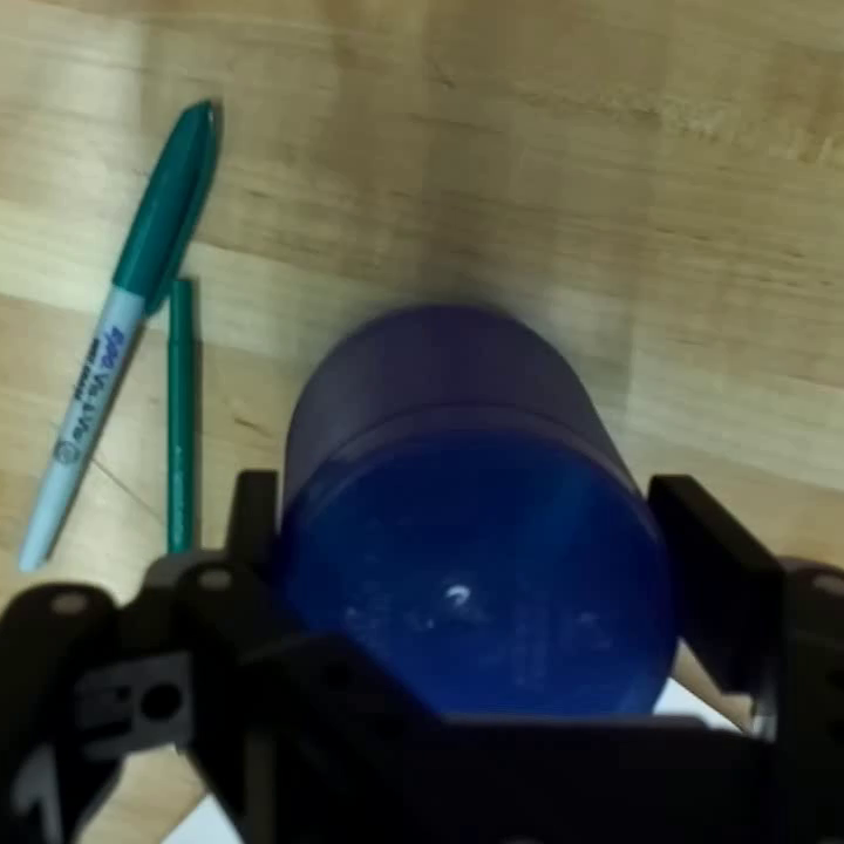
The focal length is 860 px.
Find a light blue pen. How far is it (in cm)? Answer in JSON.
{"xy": [171, 203], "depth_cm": 22.2}
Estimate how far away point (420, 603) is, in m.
0.127
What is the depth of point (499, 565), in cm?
12.5
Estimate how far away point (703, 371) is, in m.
0.227
